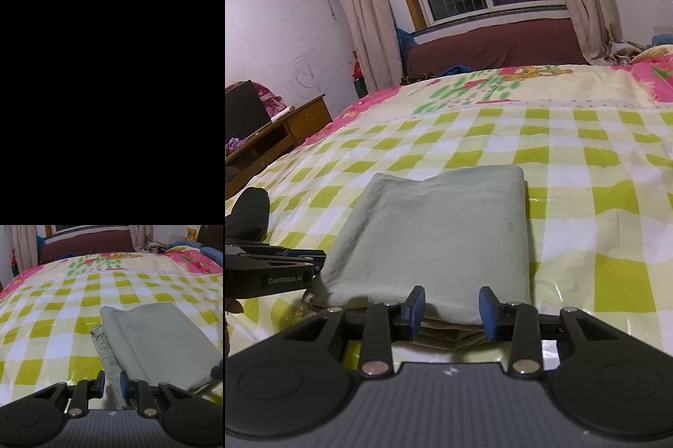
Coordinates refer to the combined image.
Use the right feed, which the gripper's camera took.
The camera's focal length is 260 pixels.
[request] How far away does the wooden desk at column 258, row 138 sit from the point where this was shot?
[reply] Roughly 1.17 metres
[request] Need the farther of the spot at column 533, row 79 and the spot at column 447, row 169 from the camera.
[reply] The spot at column 533, row 79
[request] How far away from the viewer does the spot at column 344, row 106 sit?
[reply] Roughly 2.28 metres
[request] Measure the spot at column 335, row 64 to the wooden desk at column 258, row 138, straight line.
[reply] Roughly 1.41 metres
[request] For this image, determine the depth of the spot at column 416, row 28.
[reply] Roughly 2.00 metres
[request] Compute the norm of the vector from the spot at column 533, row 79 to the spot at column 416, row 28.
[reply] Roughly 2.00 metres
